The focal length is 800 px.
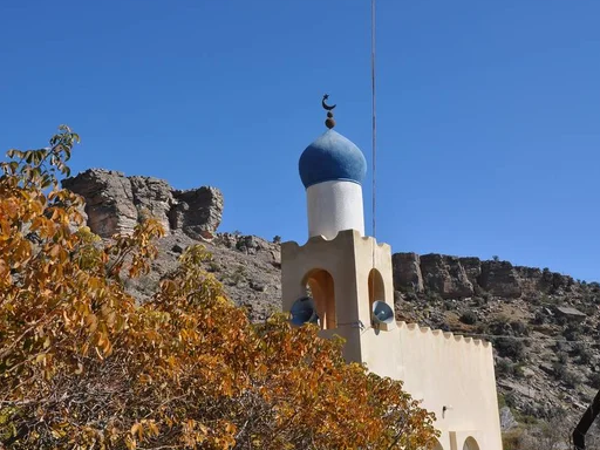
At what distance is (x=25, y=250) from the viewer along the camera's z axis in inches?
135

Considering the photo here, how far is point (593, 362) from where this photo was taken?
122 ft

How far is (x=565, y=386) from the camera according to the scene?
34600 millimetres

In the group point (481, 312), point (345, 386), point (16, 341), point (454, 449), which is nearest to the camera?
point (16, 341)

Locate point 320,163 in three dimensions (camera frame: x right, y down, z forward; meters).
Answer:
(0.27, -0.82, 10.61)

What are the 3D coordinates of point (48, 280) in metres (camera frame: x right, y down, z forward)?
(-1.24, 0.28, 3.92)

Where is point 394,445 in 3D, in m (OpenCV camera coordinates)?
(0.96, 2.24, 8.10)

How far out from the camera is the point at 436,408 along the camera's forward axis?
35.8 ft

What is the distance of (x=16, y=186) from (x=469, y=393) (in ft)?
29.7

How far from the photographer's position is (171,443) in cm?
535

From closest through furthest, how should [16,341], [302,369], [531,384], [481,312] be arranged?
[16,341], [302,369], [531,384], [481,312]

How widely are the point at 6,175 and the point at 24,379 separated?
1177mm

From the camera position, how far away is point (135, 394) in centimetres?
521

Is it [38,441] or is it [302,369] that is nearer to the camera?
[38,441]

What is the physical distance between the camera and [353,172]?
10648 mm

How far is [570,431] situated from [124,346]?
23.5 metres

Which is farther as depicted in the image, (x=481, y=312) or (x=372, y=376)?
(x=481, y=312)

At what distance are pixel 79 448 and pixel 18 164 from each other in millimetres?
1674

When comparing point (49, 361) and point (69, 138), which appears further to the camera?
point (69, 138)

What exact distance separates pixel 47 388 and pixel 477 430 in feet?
29.0

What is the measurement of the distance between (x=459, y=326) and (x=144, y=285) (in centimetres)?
1859

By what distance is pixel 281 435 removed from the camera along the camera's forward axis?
20.9ft

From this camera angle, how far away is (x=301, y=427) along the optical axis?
255 inches
